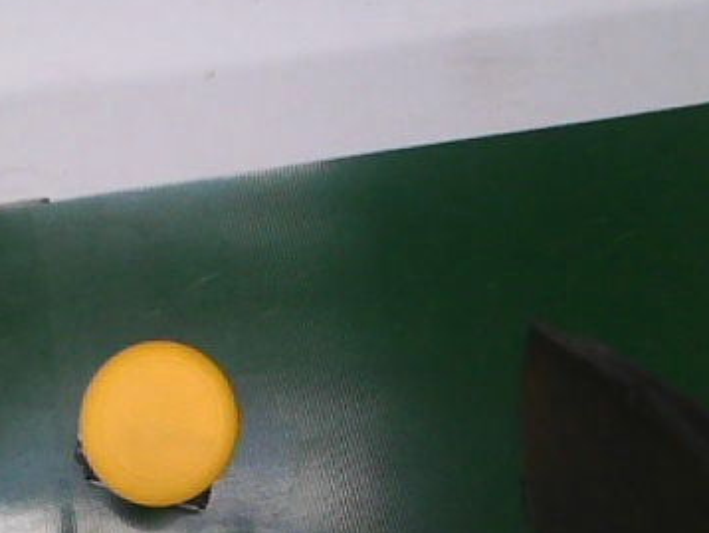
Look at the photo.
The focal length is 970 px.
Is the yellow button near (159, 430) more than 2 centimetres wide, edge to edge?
yes
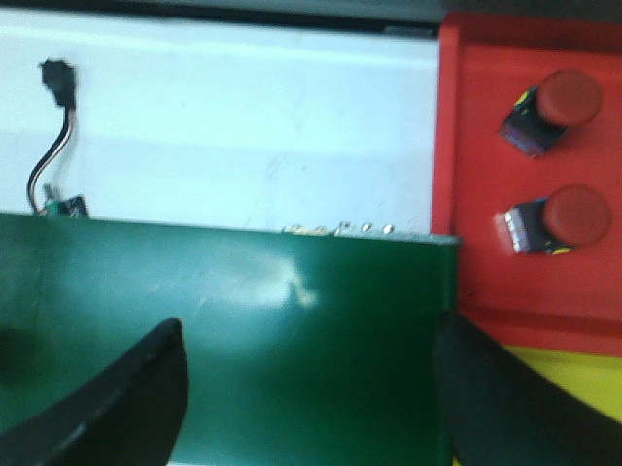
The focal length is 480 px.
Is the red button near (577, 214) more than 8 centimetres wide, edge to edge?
no
